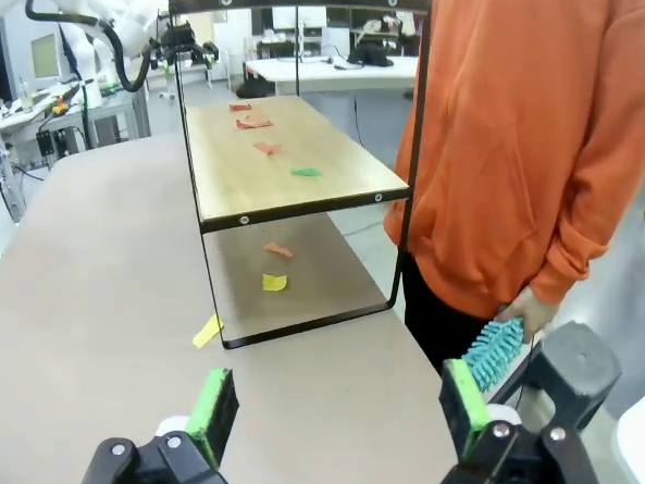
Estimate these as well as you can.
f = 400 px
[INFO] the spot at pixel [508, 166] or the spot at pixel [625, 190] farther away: the spot at pixel [508, 166]
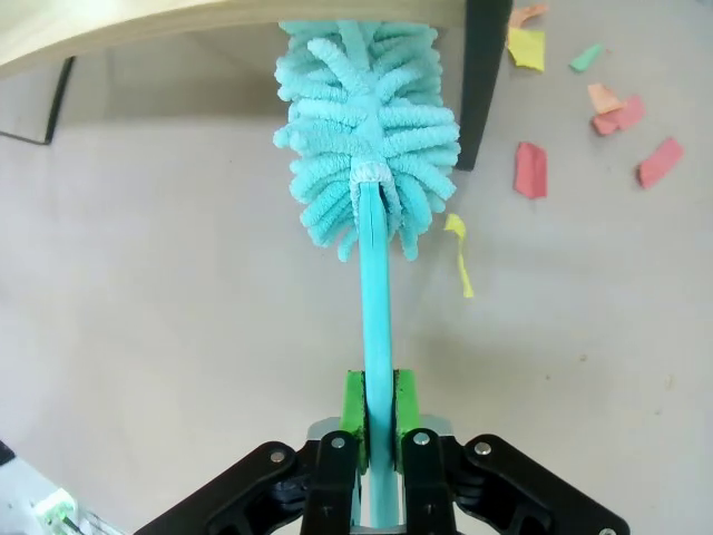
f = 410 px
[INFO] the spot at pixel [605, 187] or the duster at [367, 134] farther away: the spot at pixel [605, 187]
